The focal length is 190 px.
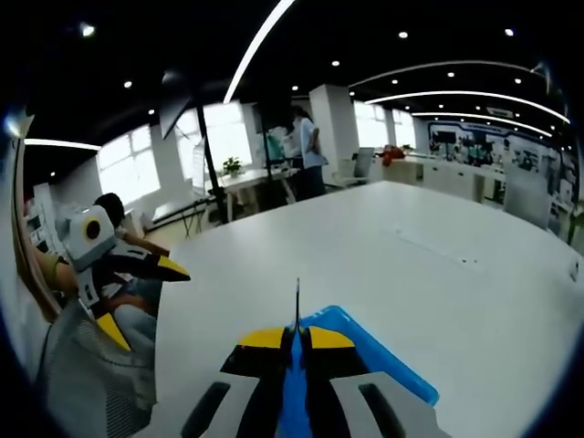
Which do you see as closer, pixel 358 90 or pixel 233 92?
pixel 233 92

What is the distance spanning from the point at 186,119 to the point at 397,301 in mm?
4558

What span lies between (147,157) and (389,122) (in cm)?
650.5

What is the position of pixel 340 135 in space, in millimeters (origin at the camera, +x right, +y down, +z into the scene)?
(918, -1942, 3390)

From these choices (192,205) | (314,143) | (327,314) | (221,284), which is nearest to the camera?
(327,314)

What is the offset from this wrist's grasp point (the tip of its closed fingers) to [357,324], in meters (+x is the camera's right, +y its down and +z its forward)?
(0.062, 0.034, 0.055)

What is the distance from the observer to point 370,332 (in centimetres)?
22.1

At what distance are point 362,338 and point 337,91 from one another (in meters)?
4.210

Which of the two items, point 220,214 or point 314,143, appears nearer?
point 220,214

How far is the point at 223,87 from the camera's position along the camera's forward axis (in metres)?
2.783

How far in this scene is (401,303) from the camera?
0.253 m

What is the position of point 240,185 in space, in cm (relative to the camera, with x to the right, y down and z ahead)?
(-56.3, -50.1, 191.9)

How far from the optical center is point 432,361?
0.149 m

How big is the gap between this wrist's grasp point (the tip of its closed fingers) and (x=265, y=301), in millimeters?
199

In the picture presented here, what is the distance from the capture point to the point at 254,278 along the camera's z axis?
375 millimetres

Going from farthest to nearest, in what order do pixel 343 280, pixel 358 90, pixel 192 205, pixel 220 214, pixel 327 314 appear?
pixel 358 90 → pixel 220 214 → pixel 192 205 → pixel 343 280 → pixel 327 314

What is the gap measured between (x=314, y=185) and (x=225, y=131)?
2743 mm

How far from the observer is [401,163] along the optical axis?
7.829 ft

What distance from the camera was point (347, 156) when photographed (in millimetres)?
3606

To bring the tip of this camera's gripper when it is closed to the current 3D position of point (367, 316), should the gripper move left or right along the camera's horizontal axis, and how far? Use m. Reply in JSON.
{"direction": "right", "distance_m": 0.102}

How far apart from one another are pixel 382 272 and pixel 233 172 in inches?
113.39

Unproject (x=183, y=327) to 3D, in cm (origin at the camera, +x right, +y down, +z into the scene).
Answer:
(-18.8, 15.9, 26.1)

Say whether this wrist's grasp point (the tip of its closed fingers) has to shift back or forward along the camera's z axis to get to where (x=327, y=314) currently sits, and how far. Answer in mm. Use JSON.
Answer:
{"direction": "forward", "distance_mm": 85}

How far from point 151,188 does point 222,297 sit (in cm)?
425.7

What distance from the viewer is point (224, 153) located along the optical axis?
372.1 cm

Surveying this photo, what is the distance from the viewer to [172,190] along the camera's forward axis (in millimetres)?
3461

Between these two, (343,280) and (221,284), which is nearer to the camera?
(343,280)
